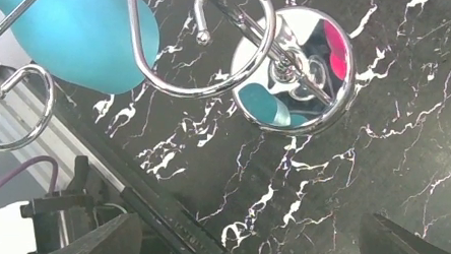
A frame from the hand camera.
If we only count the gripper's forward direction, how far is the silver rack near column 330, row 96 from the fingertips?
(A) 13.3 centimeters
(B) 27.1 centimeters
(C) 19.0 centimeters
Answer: (B)
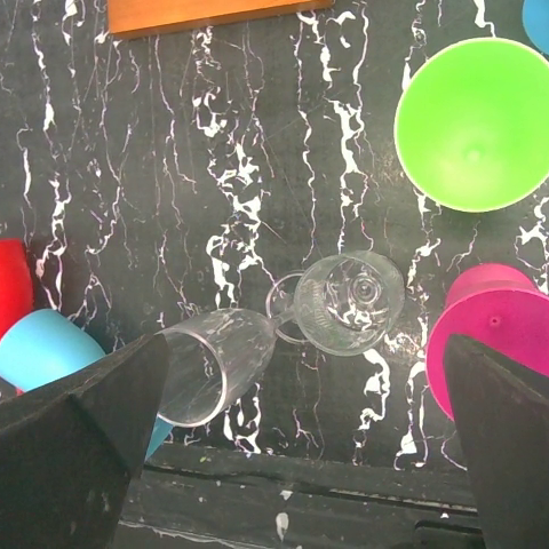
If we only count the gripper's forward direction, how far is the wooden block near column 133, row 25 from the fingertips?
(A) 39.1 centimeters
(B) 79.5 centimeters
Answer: (A)
